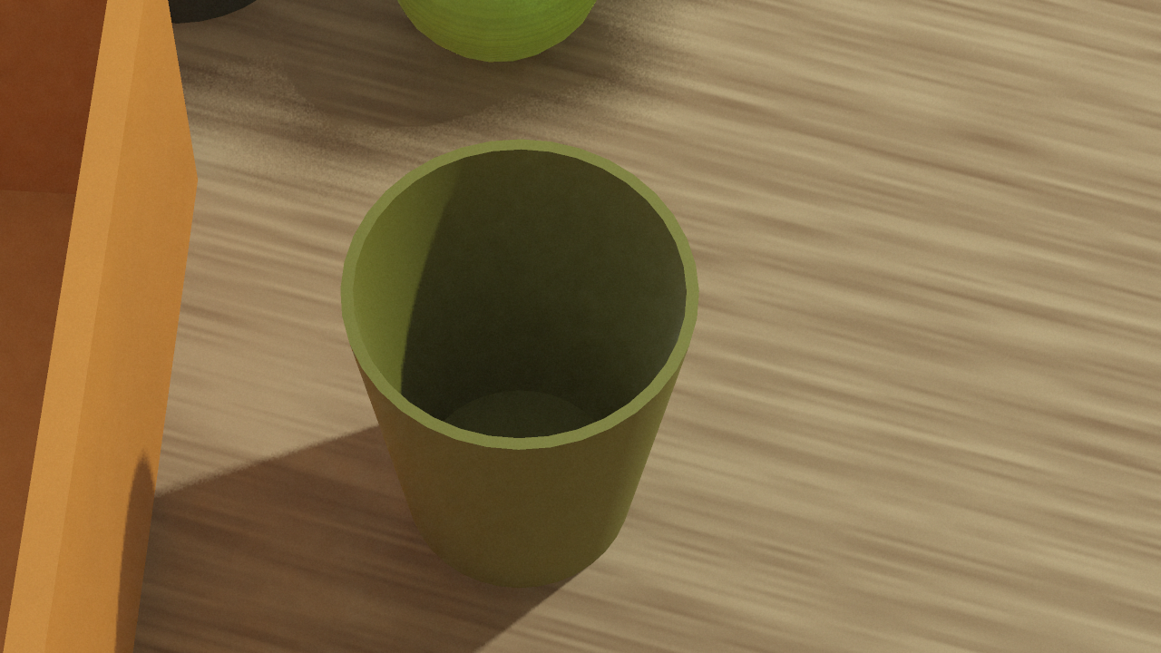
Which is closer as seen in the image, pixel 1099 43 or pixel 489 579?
pixel 489 579

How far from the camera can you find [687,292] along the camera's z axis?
746 mm

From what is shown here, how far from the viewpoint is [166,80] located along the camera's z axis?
0.813 metres

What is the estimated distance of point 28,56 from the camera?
818 mm

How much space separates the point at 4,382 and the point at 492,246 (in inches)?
5.85

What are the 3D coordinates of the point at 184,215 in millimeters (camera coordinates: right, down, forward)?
(-110, -31, 861)

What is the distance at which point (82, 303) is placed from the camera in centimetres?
72.5

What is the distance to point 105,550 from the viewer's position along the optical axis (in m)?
0.758

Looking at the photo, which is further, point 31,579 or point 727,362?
point 727,362

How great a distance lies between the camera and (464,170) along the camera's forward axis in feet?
2.519

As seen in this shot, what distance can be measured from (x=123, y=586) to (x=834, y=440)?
0.197 m

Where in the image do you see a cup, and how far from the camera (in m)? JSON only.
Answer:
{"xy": [519, 347], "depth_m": 0.832}

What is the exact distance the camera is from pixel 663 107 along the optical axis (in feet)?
2.949

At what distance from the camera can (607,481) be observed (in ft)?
2.512

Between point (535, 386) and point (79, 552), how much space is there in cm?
16.7

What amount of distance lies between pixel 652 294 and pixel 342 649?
0.420 ft

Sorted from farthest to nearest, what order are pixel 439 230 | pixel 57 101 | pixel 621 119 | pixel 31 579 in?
pixel 621 119
pixel 57 101
pixel 439 230
pixel 31 579

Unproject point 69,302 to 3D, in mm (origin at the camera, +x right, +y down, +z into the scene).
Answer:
(-119, -6, 725)
